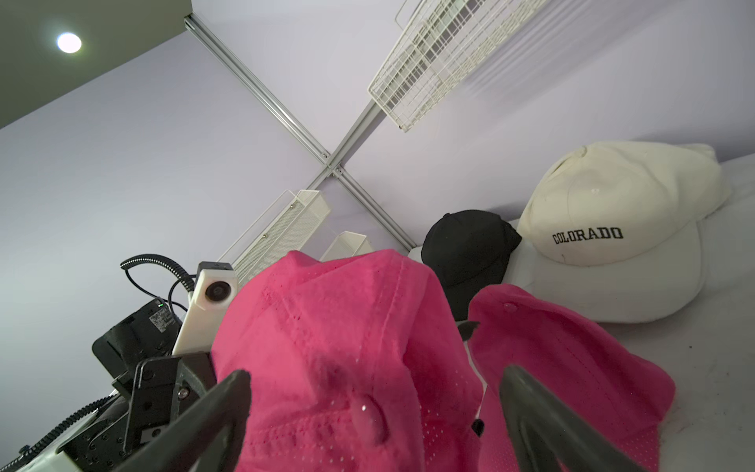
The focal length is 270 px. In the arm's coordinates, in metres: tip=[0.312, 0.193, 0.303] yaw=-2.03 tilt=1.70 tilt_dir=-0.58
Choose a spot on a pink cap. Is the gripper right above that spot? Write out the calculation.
Pink cap: pixel (342, 335)
Spot straight below the gripper: (376, 383)
Gap right in the picture ≈ -0.006 m
Gap up in the picture ≈ 0.017 m
Picture right, in the arm's axes = (cos(yaw), sin(yaw)) = (cos(-2.03), sin(-2.03)) = (-0.443, -0.896)
Picture up, in the arm's axes = (-sin(yaw), cos(yaw)) = (0.896, -0.443)
Move = gap right × picture right + gap up × picture up = -0.006 × (-0.443, -0.896) + 0.017 × (0.896, -0.443) = (0.018, -0.002) m
Goal = tip + move = (0.312, 0.193) + (0.018, -0.002) = (0.330, 0.191) m
Length of the move = √(0.018² + (-0.002)²) = 0.018 m
Lined up (within 0.02 m)? 0.018 < 0.02, so yes
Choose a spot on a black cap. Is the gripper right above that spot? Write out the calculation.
Black cap: pixel (470, 244)
Spot straight below the gripper: (376, 383)
Gap right in the picture ≈ 0.067 m
Gap up in the picture ≈ 0.398 m
Picture right, in the arm's axes = (cos(yaw), sin(yaw)) = (cos(-2.03), sin(-2.03)) = (-0.443, -0.896)
Picture up, in the arm's axes = (-sin(yaw), cos(yaw)) = (0.896, -0.443)
Move = gap right × picture right + gap up × picture up = 0.067 × (-0.443, -0.896) + 0.398 × (0.896, -0.443) = (0.327, -0.236) m
Goal = tip + move = (0.312, 0.193) + (0.327, -0.236) = (0.639, -0.043) m
Length of the move = √(0.327² + (-0.236)²) = 0.403 m
Lined up (within 0.02 m)? 0.403 ≥ 0.02, so no
